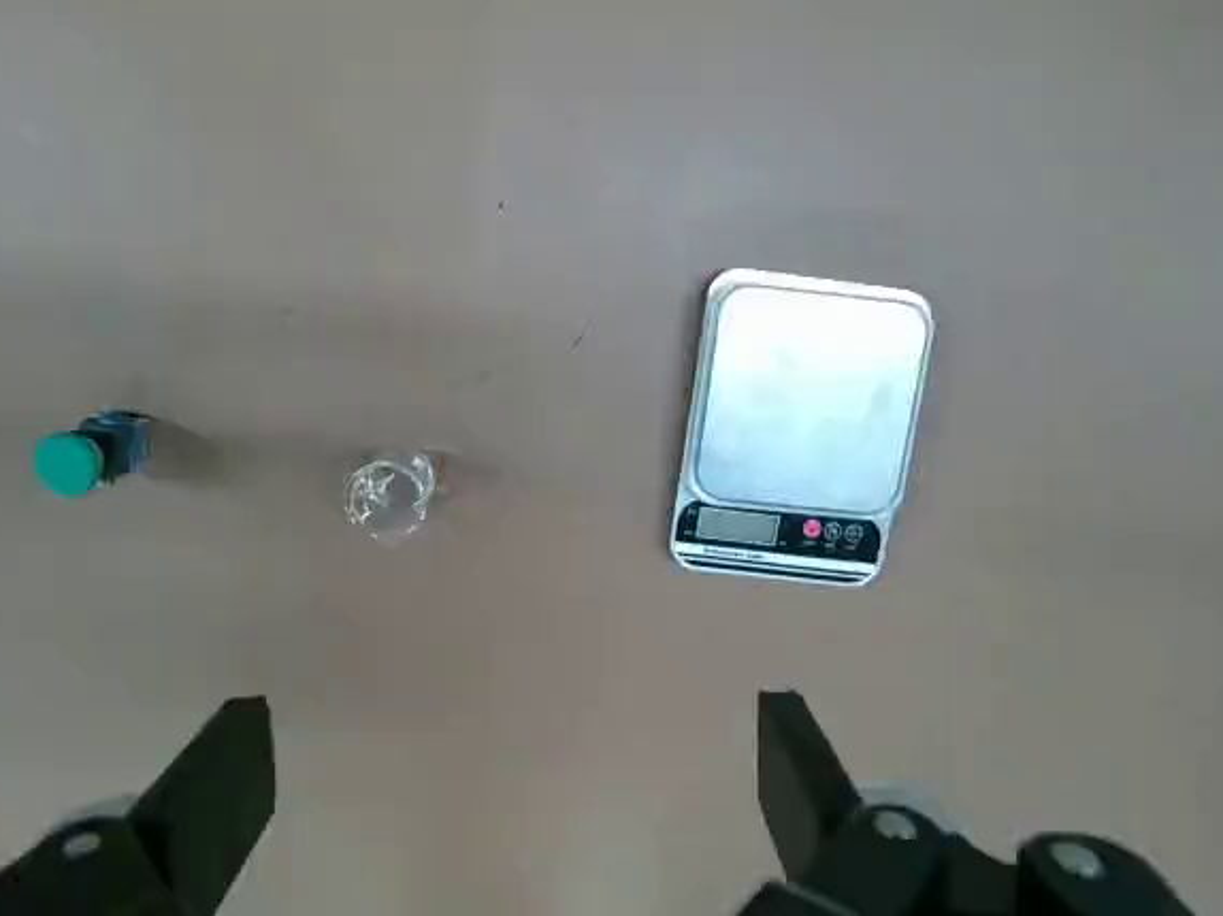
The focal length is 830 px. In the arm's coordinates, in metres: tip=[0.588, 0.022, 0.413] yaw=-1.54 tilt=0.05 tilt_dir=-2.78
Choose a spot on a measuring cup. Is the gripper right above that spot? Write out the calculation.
Measuring cup: at (390, 497)
Spot straight below the gripper: (546, 391)
Error right in the image ~ -0.107 m
Error up in the image ~ -0.072 m
Image right, in the arm's axes = (cos(yaw), sin(yaw)) = (cos(-1.54), sin(-1.54)) = (0.031, -1.000)
Image up, in the arm's axes = (-sin(yaw), cos(yaw)) = (1.000, 0.031)
Move = error right * image right + error up * image up = -0.107 * (0.031, -1.000) + (-0.072) * (1.000, 0.031) = (-0.075, 0.105) m
Target = tip + move = (0.588, 0.022) + (-0.075, 0.105) = (0.513, 0.127) m
Length of the move = sqrt((-0.075)**2 + 0.105**2) = 0.129 m
Lined up (within 0.02 m)? 0.129 >= 0.02, so no
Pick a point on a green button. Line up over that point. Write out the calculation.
Green button: at (73, 461)
Spot straight below the gripper: (546, 391)
Error right in the image ~ -0.277 m
Error up in the image ~ -0.027 m
Image right, in the arm's axes = (cos(yaw), sin(yaw)) = (cos(-1.54), sin(-1.54)) = (0.031, -1.000)
Image up, in the arm's axes = (-sin(yaw), cos(yaw)) = (1.000, 0.031)
Move = error right * image right + error up * image up = -0.277 * (0.031, -1.000) + (-0.027) * (1.000, 0.031) = (-0.036, 0.276) m
Target = tip + move = (0.588, 0.022) + (-0.036, 0.276) = (0.552, 0.298) m
Length of the move = sqrt((-0.036)**2 + 0.276**2) = 0.278 m
Lined up to begin with (within 0.02 m)? 0.278 >= 0.02, so no
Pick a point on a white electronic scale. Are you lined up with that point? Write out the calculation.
White electronic scale: at (804, 424)
Spot straight below the gripper: (546, 391)
Error right in the image ~ 0.164 m
Error up in the image ~ -0.019 m
Image right, in the arm's axes = (cos(yaw), sin(yaw)) = (cos(-1.54), sin(-1.54)) = (0.031, -1.000)
Image up, in the arm's axes = (-sin(yaw), cos(yaw)) = (1.000, 0.031)
Move = error right * image right + error up * image up = 0.164 * (0.031, -1.000) + (-0.019) * (1.000, 0.031) = (-0.014, -0.165) m
Target = tip + move = (0.588, 0.022) + (-0.014, -0.165) = (0.574, -0.143) m
Length of the move = sqrt((-0.014)**2 + (-0.165)**2) = 0.166 m
Lined up (within 0.02 m)? 0.166 >= 0.02, so no
